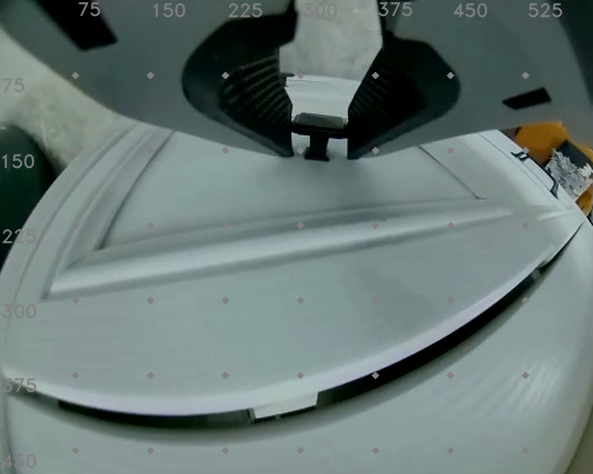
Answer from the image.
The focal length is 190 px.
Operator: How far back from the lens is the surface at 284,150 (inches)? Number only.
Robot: 4.2
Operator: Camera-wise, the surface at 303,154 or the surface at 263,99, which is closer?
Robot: surface at 263,99
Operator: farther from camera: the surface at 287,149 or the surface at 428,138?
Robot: surface at 287,149
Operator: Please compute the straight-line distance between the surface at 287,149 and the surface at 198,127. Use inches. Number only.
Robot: 2.1
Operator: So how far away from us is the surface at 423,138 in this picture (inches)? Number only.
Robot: 2.6
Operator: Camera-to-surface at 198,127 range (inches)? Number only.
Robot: 2.8
